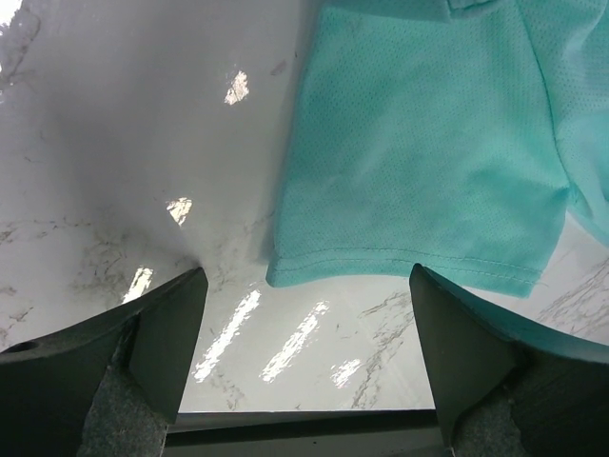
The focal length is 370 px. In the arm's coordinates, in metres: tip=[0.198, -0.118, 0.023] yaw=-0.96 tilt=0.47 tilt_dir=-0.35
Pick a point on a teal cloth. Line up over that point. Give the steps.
Teal cloth: at (447, 143)
Where the gripper would land: (292, 253)
Error right in the image ≈ 0.071 m
Error up in the image ≈ 0.040 m
Image right, in the arm's axes = (cos(yaw), sin(yaw)) = (cos(-0.96), sin(-0.96)) = (0.574, -0.819)
Image up, in the arm's axes = (-sin(yaw), cos(yaw)) = (0.819, 0.574)
Move = error right * image right + error up * image up = 0.071 * (0.574, -0.819) + 0.040 * (0.819, 0.574) = (0.074, -0.035) m
Target = tip + move = (0.198, -0.118) + (0.074, -0.035) = (0.272, -0.153) m
Distance to move = sqrt(0.074^2 + (-0.035)^2) = 0.082 m
Already lined up (within 0.02 m)? 0.082 >= 0.02, so no
